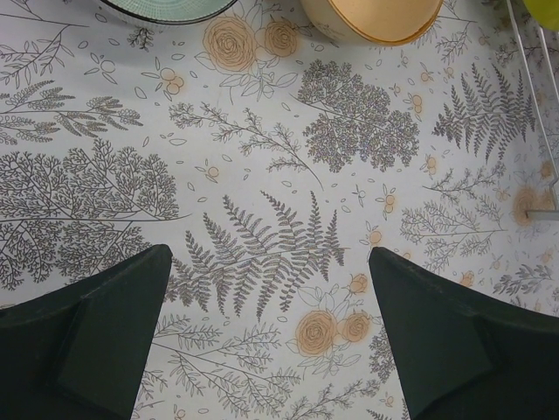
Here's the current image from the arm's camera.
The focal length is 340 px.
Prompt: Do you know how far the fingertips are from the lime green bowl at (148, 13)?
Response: 0.144 m

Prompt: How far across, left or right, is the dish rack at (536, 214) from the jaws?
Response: Right by 0.298 m

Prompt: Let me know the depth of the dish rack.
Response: 0.382 m

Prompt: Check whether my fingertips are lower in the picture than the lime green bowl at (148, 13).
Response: Yes

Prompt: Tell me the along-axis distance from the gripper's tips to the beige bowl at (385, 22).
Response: 0.166 m

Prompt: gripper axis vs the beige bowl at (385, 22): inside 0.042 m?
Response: No

